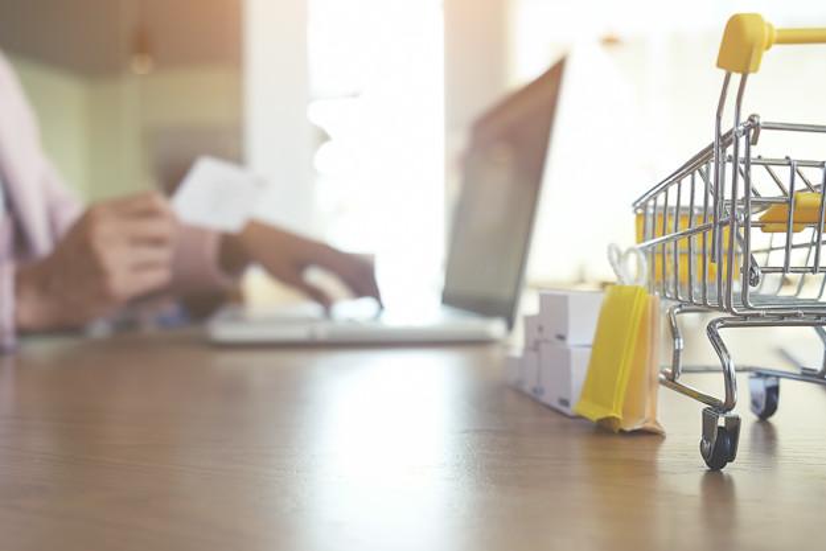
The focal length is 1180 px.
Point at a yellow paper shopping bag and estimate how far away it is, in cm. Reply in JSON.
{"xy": [624, 362], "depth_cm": 55.4}
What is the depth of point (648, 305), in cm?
55.3
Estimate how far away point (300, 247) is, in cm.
112.1
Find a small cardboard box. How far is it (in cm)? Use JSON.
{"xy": [562, 374], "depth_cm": 61.5}
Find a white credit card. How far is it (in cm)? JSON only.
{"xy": [217, 196], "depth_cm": 95.8}
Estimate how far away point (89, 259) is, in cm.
97.9
